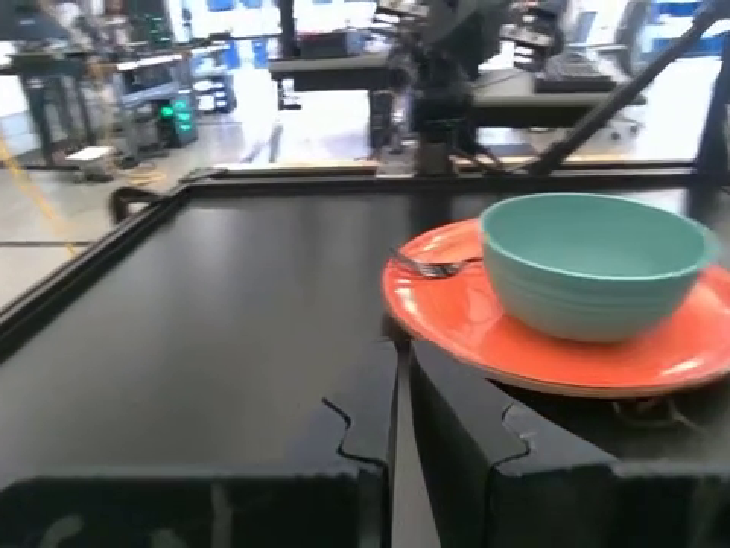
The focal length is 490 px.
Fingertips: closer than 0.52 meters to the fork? yes
